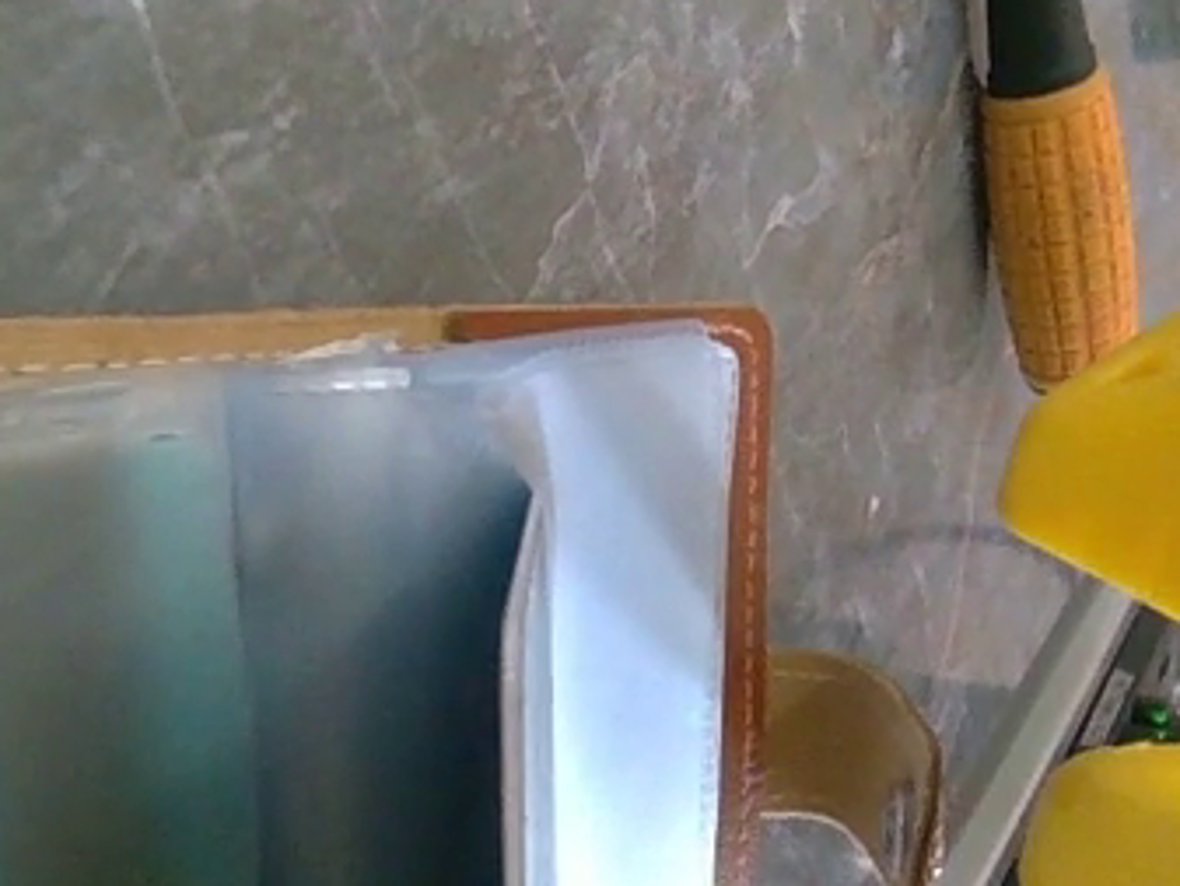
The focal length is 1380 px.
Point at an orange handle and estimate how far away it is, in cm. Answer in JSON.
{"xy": [1066, 243], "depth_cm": 22.3}
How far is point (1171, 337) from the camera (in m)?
0.15
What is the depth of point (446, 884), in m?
0.11
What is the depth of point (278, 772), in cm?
9.4
